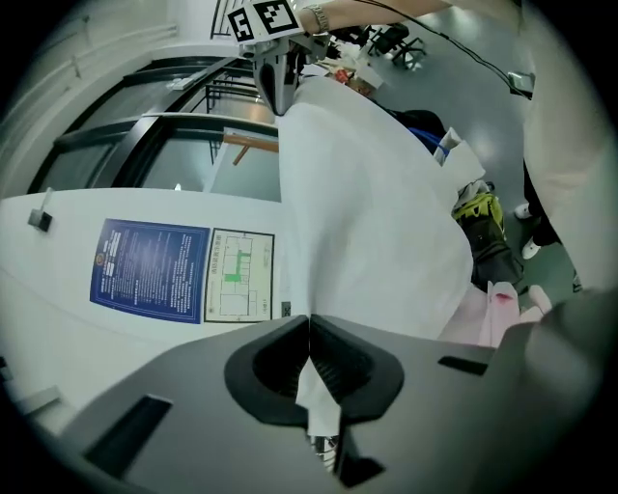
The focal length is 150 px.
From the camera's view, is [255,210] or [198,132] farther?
[198,132]

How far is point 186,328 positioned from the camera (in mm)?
324

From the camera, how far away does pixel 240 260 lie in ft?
1.470

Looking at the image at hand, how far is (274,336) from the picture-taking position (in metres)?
0.072

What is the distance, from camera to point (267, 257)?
0.485 meters

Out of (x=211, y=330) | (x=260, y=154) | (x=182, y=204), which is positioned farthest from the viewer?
(x=260, y=154)

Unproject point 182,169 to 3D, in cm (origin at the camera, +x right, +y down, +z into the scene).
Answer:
(-96.6, -58.1, 85.2)

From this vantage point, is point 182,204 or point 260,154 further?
point 260,154

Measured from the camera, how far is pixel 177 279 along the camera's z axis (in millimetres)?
350

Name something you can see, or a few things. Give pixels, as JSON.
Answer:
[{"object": "cloth", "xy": [377, 211]}]

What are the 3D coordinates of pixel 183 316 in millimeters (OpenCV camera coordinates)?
(-364, 215, 330)

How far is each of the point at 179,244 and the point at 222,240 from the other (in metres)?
0.144

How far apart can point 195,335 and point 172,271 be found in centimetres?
20.4

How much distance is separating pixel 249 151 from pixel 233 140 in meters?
0.762

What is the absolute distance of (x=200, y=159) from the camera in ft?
3.068

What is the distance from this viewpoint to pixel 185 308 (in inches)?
13.37

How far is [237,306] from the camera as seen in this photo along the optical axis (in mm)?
405

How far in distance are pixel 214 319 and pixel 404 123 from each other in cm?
93.6
